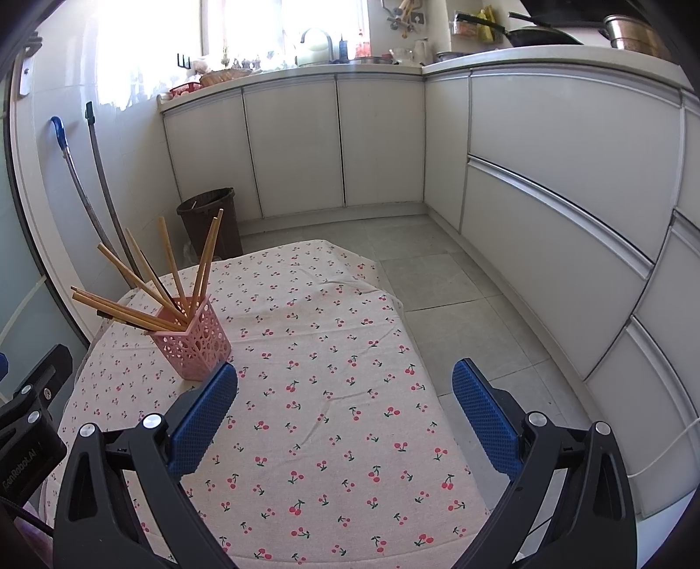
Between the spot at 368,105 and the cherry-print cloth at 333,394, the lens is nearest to the cherry-print cloth at 333,394.
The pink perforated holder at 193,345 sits 27.7 cm from the camera.
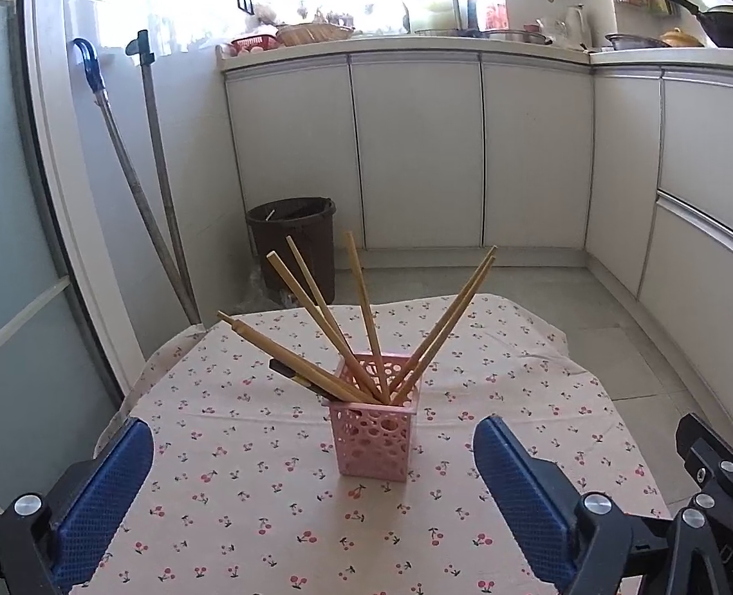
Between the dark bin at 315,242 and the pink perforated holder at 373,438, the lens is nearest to the pink perforated holder.
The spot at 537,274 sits 131.5 cm from the camera.
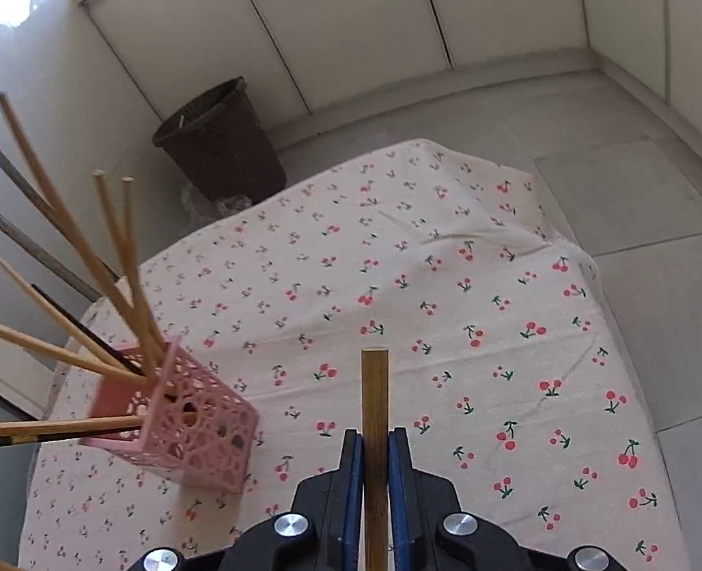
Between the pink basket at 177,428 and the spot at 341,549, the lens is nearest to the spot at 341,549.
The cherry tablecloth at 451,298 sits 30.5 cm from the camera.
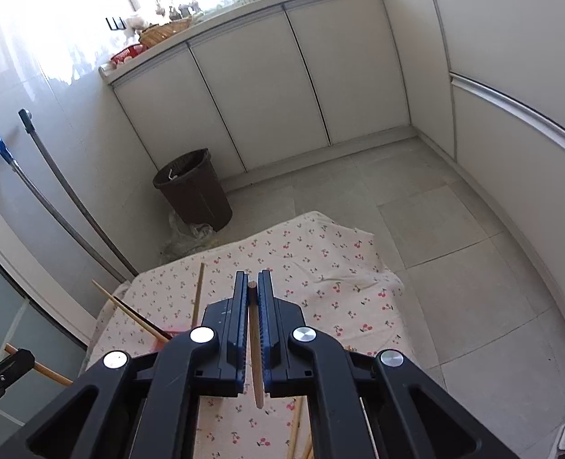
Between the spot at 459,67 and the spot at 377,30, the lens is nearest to the spot at 459,67.
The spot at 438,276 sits 66.3 cm from the camera.
